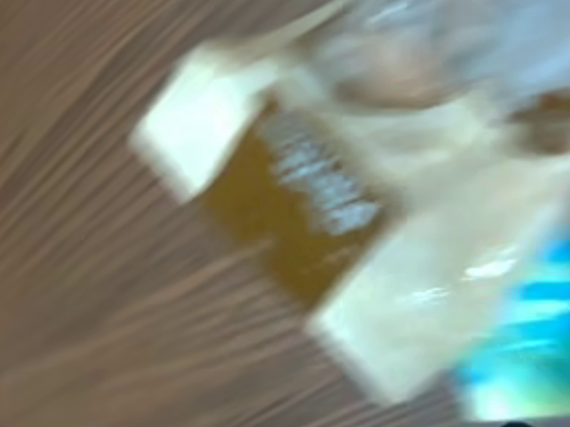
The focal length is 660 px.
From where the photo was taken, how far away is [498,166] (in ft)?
0.713

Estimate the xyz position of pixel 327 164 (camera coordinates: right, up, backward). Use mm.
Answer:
(14, 18, -236)

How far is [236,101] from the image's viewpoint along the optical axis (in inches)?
10.03

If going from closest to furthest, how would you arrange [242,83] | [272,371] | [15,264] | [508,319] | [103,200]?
1. [508,319]
2. [242,83]
3. [272,371]
4. [103,200]
5. [15,264]

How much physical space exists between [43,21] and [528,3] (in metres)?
0.242

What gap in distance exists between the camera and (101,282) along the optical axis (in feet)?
1.150

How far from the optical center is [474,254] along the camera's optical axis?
0.217m

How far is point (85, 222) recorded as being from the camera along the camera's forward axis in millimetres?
350

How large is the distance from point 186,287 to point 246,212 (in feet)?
0.289

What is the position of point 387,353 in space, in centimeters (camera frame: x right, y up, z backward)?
(3.6, -5.0, -23.9)

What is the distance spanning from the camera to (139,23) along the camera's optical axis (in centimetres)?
32.1

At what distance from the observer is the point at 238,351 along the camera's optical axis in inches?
12.63

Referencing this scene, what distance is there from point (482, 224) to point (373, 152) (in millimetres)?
43

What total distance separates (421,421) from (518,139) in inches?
5.22

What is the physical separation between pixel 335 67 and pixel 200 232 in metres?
0.109

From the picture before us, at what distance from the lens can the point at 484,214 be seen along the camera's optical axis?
0.708 feet

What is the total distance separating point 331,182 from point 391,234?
0.028m

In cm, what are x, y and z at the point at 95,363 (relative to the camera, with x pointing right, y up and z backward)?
(-10.7, -8.5, -36.0)

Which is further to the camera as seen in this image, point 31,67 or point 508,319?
point 31,67

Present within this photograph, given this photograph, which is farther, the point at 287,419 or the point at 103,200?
the point at 103,200

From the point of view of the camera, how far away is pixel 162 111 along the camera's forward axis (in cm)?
27.2

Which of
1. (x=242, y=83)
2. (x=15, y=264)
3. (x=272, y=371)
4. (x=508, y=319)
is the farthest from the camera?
(x=15, y=264)

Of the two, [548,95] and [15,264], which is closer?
[548,95]
